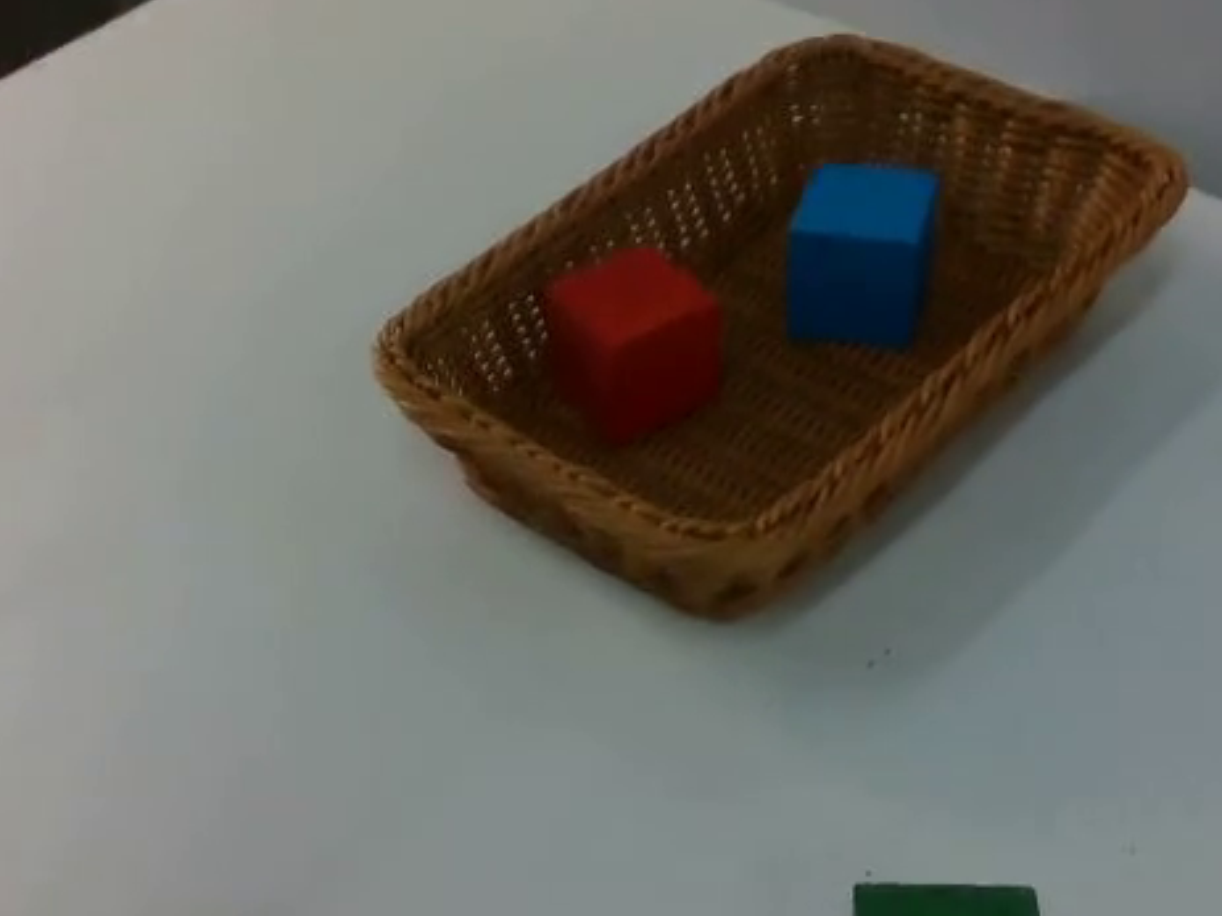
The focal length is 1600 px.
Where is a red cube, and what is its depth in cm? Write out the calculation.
Location: (632, 320)
Opposite edges: (556, 374), (720, 309)
Size in pixels = √((720 − 556)² + (374 − 309)²) = 176 px
True size ≈ 7.2 cm
Depth = focal length × true size / size in pixels = 1600 × 7.2 / 176 = 65.5 cm
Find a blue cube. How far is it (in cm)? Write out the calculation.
Location: (861, 236)
Opposite edges: (852, 341), (868, 168)
Size in pixels = √((868 − 852)² + (341 − 168)²) = 174 px
True size ≈ 6.8 cm
Depth = focal length × true size / size in pixels = 1600 × 6.8 / 174 = 62.5 cm
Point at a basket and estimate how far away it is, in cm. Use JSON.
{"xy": [1093, 183], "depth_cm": 65.3}
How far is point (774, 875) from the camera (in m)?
0.506
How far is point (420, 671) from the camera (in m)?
0.578
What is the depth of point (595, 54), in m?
0.853
